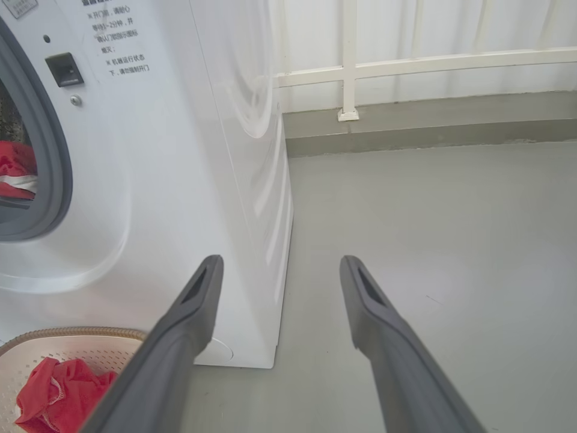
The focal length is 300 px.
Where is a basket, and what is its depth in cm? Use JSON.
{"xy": [105, 346], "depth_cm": 46.9}
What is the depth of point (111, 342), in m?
0.458
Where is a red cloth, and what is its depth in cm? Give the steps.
Pixel: (6, 167)
Edge pixels: (3, 195), (9, 141)
Span in the image = sqrt((9 - 3)^2 + (195 - 141)^2) = 54 px
True span ≈ 7.7 cm
Depth = focal length * true span / span in the image = 300 * 7.7 / 54 = 42.8 cm
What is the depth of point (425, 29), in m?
0.963
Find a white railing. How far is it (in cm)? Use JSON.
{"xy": [313, 77], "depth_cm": 106.5}
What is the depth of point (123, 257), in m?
0.334
